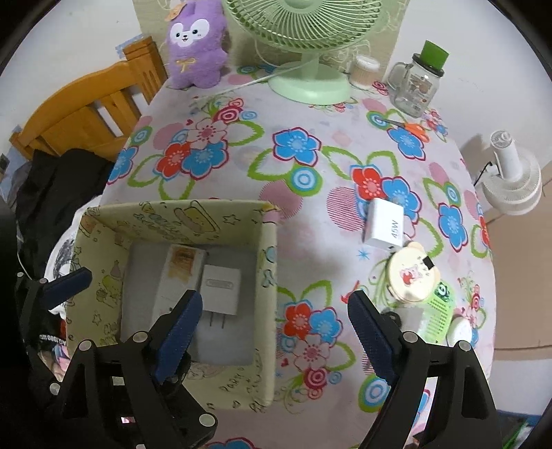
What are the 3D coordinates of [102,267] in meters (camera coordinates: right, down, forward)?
(-0.188, 0.034, 0.175)

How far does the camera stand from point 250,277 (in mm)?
218

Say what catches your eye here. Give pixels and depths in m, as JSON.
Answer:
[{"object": "round case", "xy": [412, 276], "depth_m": 0.219}]

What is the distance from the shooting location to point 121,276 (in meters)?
0.21

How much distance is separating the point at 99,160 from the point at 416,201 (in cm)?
100.0

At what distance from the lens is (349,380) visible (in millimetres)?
192

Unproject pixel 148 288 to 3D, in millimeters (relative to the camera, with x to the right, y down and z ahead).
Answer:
(-149, 62, 216)

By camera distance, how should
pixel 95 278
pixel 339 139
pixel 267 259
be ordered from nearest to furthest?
pixel 267 259 → pixel 95 278 → pixel 339 139

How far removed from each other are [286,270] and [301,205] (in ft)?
0.27

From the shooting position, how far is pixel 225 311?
0.19 meters

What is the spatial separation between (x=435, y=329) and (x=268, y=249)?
251 millimetres

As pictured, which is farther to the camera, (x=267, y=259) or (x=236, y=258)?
(x=236, y=258)

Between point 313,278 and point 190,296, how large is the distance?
0.16 metres

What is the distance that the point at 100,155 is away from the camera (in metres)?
0.60

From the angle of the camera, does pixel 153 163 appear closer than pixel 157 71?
Yes

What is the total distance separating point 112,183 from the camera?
0.909ft

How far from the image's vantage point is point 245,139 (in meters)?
0.30

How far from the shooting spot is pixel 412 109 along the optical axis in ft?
1.05
